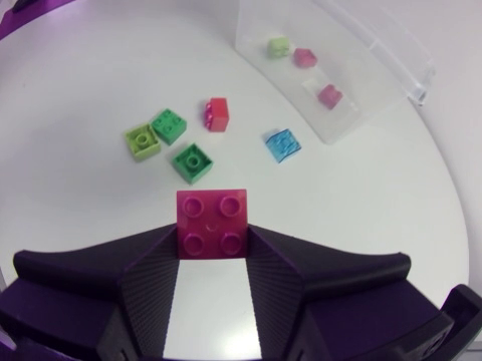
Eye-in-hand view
Judging by the image, how wide do you think the magenta brick at (212,218) is?
A: 49 millimeters
B: 31 millimeters
C: 13 millimeters
D: 20 millimeters
B
